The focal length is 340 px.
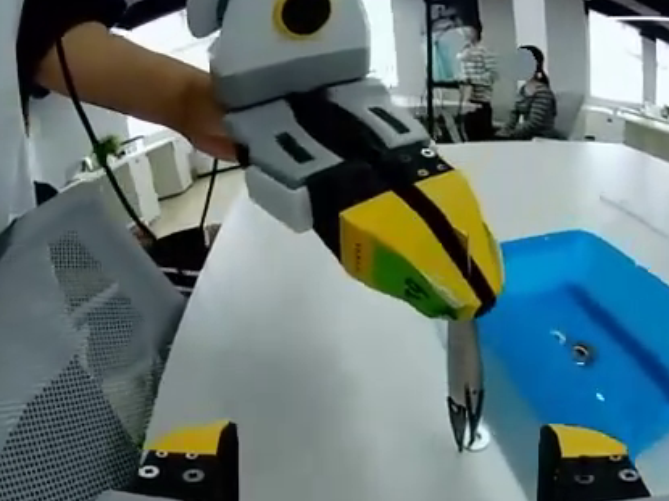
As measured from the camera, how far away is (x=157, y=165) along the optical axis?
12.419ft

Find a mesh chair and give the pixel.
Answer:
(21, 350)

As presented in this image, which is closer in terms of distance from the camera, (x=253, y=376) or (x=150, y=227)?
(x=253, y=376)

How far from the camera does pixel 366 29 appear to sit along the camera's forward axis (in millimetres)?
142

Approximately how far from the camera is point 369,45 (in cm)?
15.0

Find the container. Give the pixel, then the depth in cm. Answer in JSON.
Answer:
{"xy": [664, 350], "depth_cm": 13.6}

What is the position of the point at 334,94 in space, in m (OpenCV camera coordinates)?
(-0.002, -0.077, 0.156)

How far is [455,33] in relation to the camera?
1.64 metres

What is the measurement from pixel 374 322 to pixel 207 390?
133mm

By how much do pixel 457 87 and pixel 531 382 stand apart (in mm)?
2014

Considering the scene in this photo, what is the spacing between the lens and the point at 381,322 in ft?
0.81

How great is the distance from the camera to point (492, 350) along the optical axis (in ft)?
0.66

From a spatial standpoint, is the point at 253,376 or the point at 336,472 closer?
the point at 336,472

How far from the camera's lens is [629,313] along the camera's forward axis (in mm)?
173

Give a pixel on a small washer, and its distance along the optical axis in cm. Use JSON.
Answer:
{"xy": [474, 440], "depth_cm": 14.5}

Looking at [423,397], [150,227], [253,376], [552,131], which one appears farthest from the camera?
[150,227]

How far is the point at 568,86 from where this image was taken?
10.500 feet

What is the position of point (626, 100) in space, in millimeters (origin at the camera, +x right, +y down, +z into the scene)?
(4556, -2635, 3617)

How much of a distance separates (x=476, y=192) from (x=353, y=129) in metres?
0.38

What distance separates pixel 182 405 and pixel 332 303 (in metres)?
0.14
